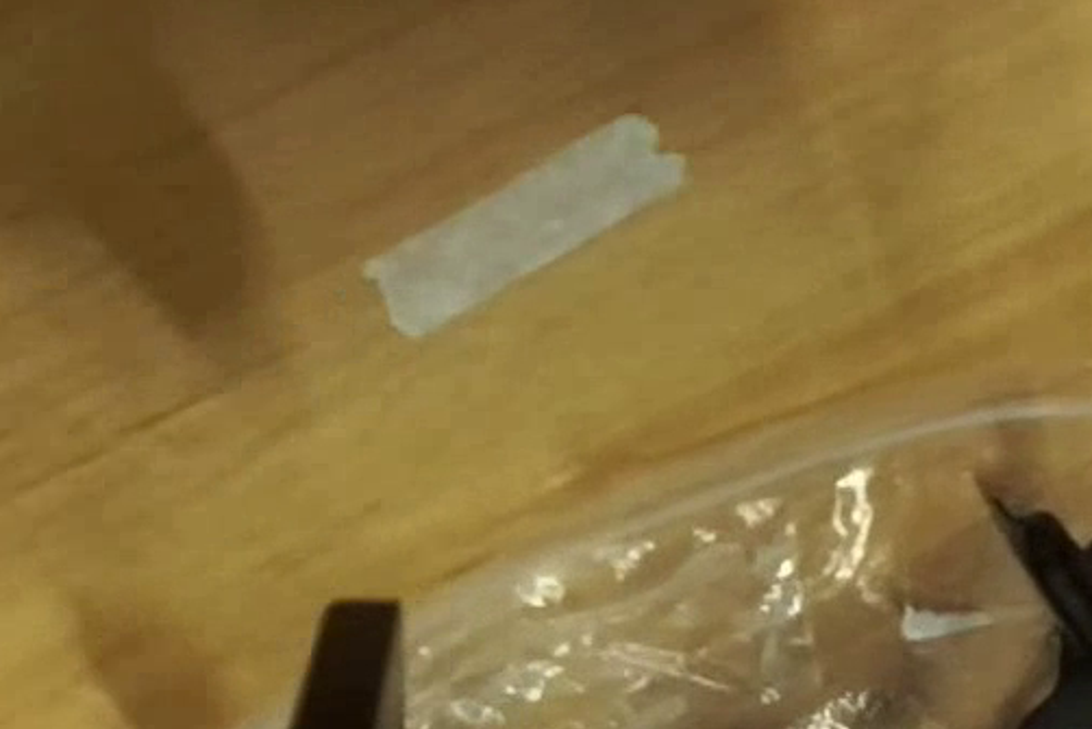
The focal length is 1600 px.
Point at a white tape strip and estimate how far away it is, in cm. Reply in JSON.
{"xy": [527, 227], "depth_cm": 19.9}
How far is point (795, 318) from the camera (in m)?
0.220
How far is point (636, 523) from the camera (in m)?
0.234
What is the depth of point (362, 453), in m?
0.212
